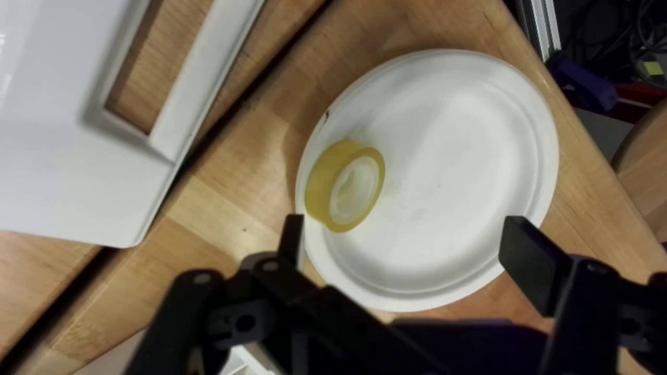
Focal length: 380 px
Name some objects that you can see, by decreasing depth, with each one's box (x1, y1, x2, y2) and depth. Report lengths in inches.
white plate: [295, 50, 559, 311], 8.6 in
yellow tape roll: [304, 140, 385, 233], 7.5 in
white plastic tray: [0, 0, 264, 247], 6.3 in

